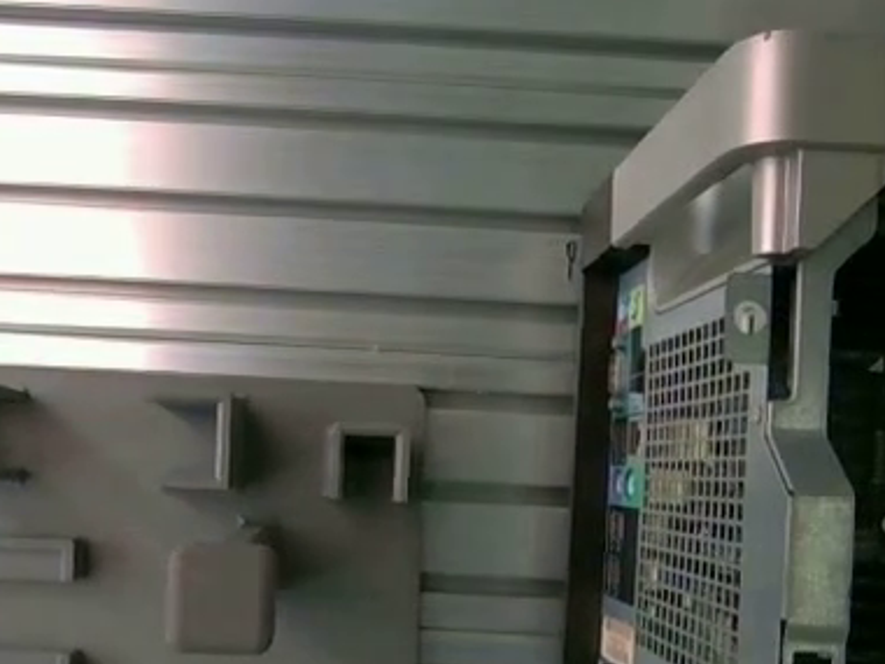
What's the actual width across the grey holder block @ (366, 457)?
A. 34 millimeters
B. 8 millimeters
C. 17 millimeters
A
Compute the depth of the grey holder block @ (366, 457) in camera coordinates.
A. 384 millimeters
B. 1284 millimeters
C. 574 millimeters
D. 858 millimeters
A
